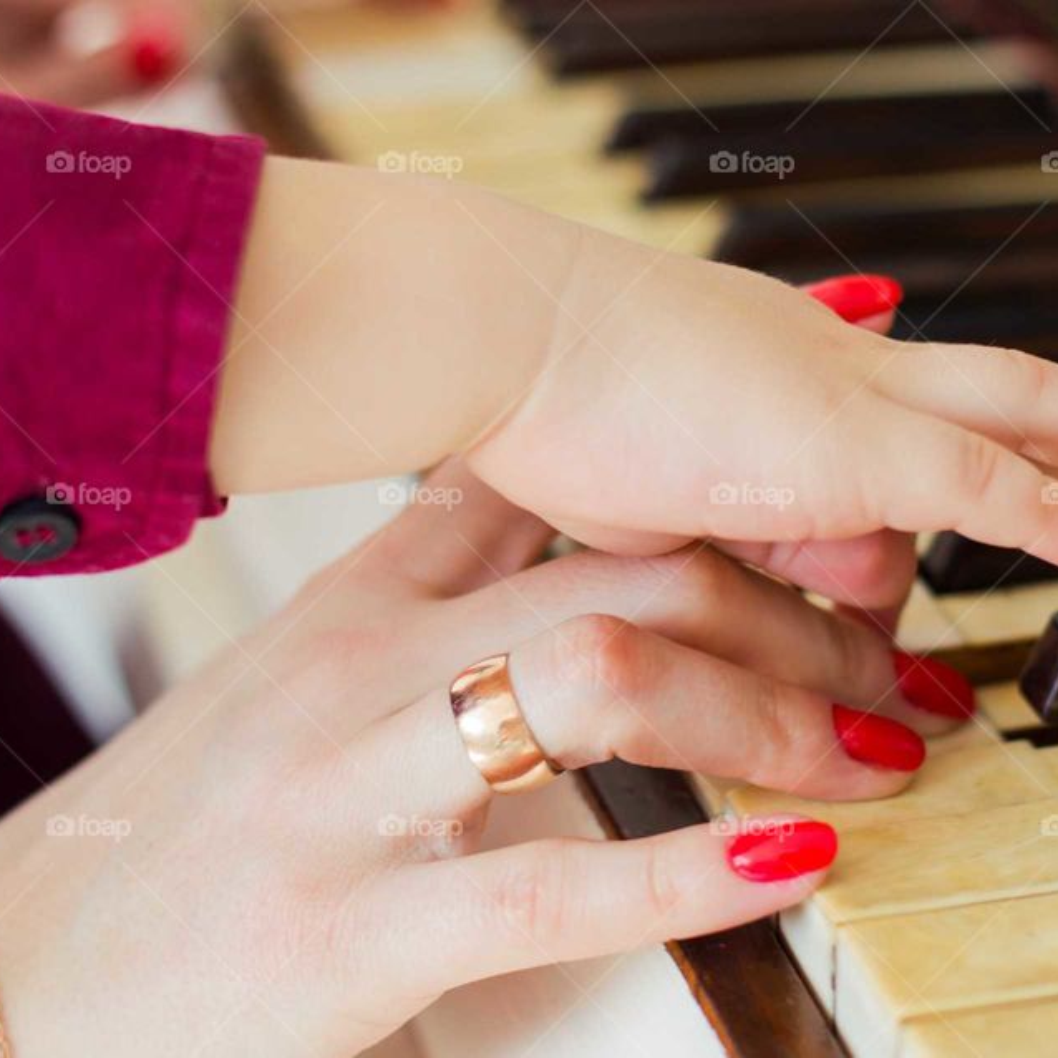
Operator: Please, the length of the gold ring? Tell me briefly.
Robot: close to 1.6 cm
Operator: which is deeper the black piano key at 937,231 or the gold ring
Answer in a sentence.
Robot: The black piano key is farther.
